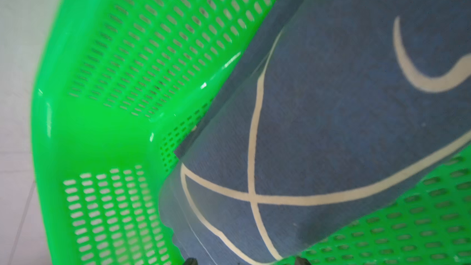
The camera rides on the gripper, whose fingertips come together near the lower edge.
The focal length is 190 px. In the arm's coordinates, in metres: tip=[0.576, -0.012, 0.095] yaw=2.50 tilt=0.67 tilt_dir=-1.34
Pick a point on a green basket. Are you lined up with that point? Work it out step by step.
Green basket: at (73, 98)
Spot straight below the gripper: (273, 237)
Gap right in the picture ≈ -0.170 m
Gap up in the picture ≈ 0.094 m
Picture right, in the arm's axes = (cos(yaw), sin(yaw)) = (cos(2.50), sin(2.50)) = (-0.801, 0.598)
Picture up, in the arm's axes = (-sin(yaw), cos(yaw)) = (-0.598, -0.801)
Move = gap right · picture right + gap up · picture up = -0.170 · (-0.801, 0.598) + 0.094 · (-0.598, -0.801) = (0.080, -0.177) m
Goal = tip + move = (0.576, -0.012) + (0.080, -0.177) = (0.656, -0.189) m
Distance to move = √(0.080² + (-0.177)²) = 0.194 m
Lined up (within 0.02 m)? 0.194 ≥ 0.02, so no
